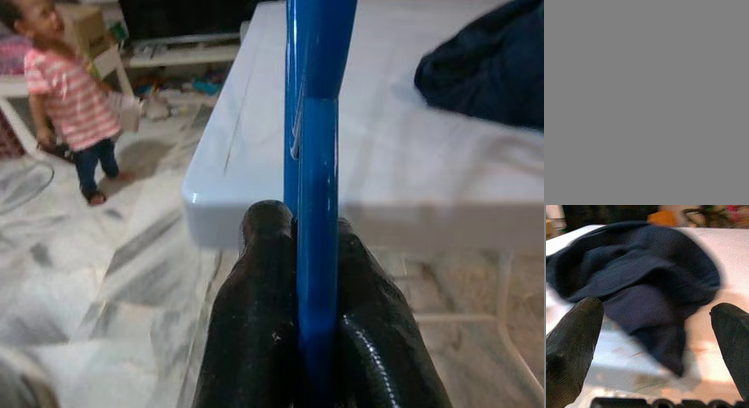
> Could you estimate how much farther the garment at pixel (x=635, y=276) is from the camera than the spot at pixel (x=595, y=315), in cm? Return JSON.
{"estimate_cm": 7.5}
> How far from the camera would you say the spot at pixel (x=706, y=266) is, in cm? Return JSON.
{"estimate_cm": 21.7}
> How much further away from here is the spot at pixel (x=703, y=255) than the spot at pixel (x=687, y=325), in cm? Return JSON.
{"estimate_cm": 3.4}
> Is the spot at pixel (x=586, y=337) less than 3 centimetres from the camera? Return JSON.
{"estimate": false}
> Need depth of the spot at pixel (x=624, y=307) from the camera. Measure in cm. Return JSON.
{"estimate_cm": 15.5}
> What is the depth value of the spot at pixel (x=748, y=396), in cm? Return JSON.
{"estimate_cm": 7.0}
